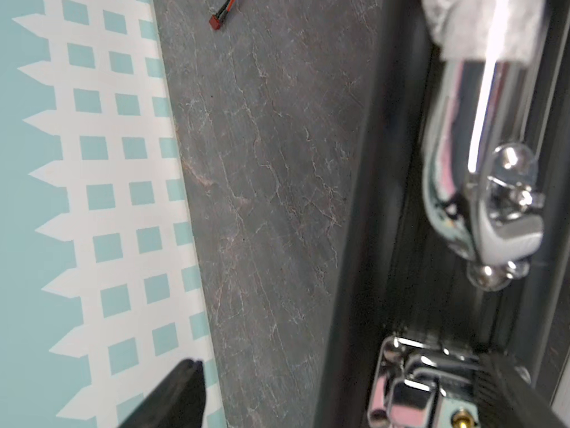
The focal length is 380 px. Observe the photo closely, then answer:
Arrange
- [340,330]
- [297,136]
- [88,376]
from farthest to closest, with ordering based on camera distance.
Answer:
[88,376] → [297,136] → [340,330]

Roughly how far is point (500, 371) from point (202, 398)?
7.3cm

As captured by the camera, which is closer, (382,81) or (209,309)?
(382,81)

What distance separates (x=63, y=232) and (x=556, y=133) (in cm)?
51.2

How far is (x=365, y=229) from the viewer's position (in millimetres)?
99

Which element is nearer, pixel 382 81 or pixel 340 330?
pixel 382 81

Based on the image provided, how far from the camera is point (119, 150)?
0.539 m

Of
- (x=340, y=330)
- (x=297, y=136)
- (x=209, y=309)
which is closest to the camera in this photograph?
(x=340, y=330)

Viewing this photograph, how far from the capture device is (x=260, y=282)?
1.480ft

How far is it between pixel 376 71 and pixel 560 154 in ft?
0.156

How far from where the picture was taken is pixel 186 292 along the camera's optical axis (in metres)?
0.564

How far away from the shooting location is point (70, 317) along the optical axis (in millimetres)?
475

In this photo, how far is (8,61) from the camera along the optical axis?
0.474 m

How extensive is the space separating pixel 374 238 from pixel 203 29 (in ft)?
1.533

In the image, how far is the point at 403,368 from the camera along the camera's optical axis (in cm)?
10.1

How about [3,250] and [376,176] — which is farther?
[3,250]

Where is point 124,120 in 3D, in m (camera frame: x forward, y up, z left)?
(0.549, 0.124, 0.217)

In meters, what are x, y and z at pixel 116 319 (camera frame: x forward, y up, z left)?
(0.504, -0.113, 0.195)

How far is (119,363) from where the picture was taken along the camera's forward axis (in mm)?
497

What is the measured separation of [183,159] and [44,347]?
242mm

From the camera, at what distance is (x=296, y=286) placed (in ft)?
1.352

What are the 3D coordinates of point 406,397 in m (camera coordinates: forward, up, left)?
(0.100, -0.044, -0.032)

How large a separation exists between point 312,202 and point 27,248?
1.029 ft
